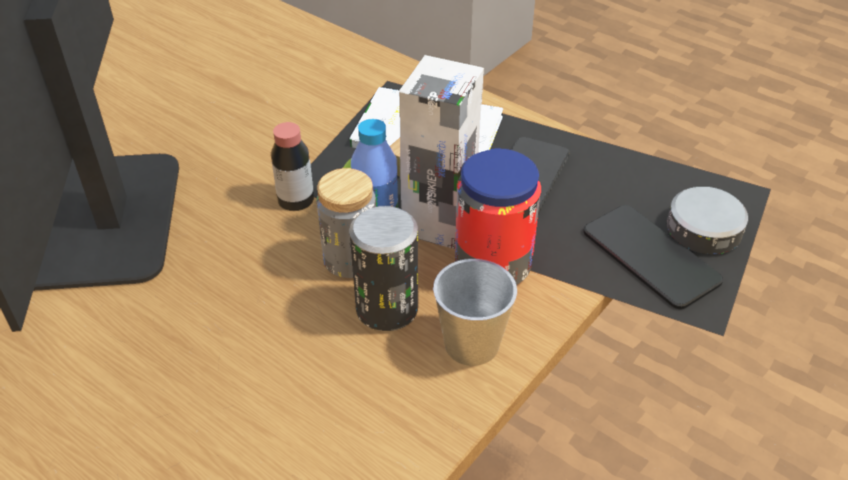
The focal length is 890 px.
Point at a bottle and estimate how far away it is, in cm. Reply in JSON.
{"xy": [291, 168], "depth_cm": 101.0}
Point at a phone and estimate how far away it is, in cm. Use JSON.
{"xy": [653, 256], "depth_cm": 98.9}
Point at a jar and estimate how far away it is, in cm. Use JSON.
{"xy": [338, 214], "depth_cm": 90.9}
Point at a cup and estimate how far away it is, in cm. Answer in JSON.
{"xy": [474, 299], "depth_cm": 90.7}
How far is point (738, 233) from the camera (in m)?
0.98
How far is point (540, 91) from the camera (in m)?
2.48
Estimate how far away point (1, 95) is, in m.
0.77
